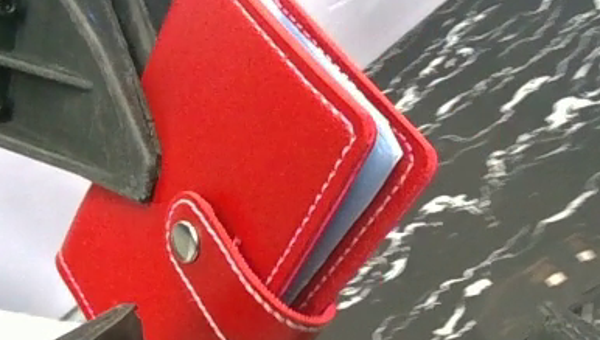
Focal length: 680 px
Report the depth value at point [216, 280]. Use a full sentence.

Point [216, 280] sits 5.8 in from the camera.

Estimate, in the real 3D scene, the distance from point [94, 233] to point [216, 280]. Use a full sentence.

From point [94, 233] to point [216, 280] it is 2.3 in.

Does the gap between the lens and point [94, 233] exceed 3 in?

yes

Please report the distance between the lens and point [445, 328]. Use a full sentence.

Point [445, 328] has a depth from the camera of 22.2 in.

